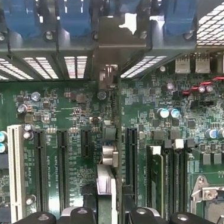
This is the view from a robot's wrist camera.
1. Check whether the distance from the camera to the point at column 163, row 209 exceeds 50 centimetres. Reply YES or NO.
NO
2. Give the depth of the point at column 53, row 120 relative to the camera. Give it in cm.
Estimated at 20.5 centimetres.
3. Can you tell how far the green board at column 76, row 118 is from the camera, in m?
Roughly 0.208 metres.
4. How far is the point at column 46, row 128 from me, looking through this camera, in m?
Somewhere near 0.204 metres.
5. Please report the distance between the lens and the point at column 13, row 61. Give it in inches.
Looks like 4.6 inches.
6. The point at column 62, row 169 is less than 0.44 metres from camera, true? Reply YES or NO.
YES
